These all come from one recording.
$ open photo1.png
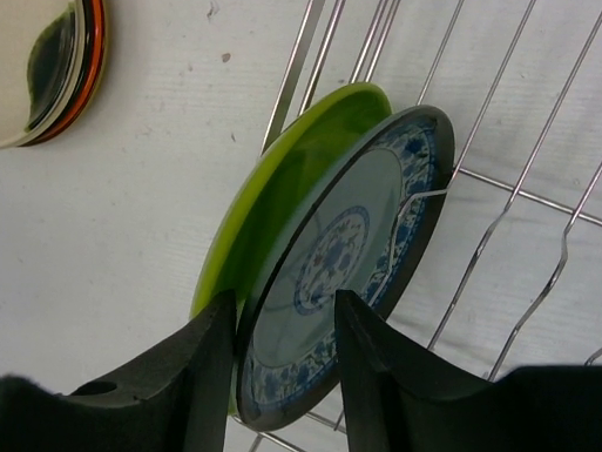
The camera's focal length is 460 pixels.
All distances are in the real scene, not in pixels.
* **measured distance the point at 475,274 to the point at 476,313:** 0.9 inches
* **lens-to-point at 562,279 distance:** 9.9 inches
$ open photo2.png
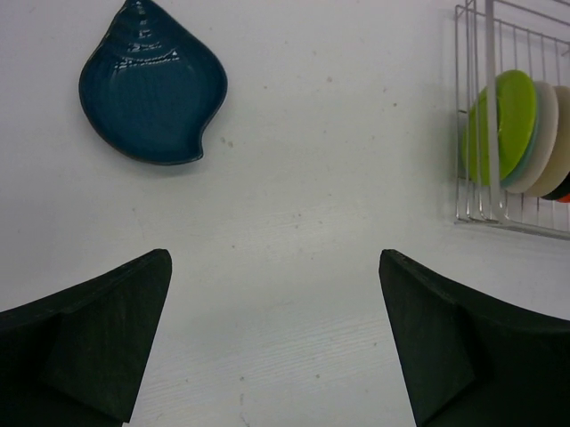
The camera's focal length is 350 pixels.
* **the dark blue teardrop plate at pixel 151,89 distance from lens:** 15.8 inches
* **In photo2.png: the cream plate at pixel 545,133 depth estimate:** 15.8 inches
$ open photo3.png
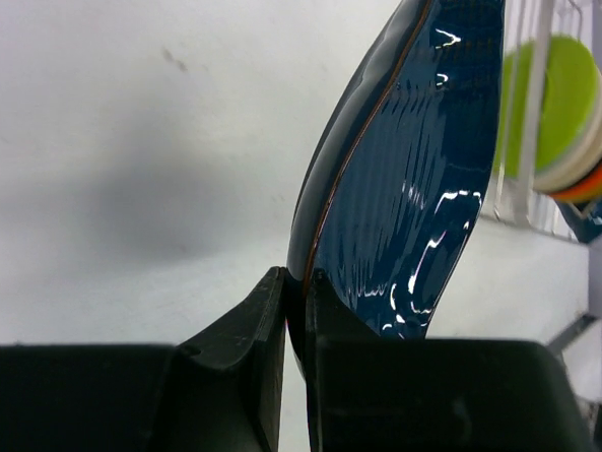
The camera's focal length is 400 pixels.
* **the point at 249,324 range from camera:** 3.6 inches
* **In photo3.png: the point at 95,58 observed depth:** 10.1 inches
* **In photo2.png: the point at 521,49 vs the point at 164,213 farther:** the point at 521,49
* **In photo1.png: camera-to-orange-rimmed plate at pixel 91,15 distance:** 10.2 inches
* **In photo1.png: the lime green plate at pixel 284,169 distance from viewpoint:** 5.4 inches
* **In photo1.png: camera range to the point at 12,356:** 14.4 inches
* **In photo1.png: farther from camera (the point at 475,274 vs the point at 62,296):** the point at 62,296
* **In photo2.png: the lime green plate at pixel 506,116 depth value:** 16.5 inches
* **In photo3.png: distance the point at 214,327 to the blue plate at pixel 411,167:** 5.2 inches
